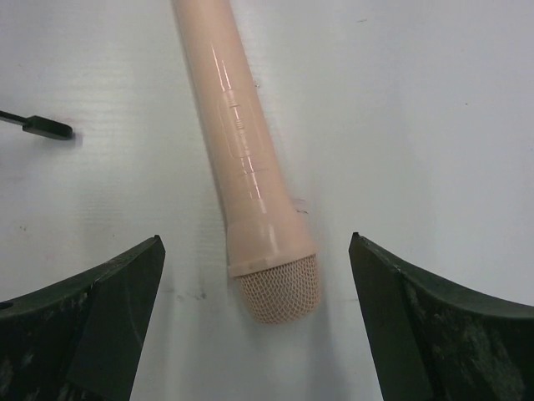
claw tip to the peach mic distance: 1 centimeter.
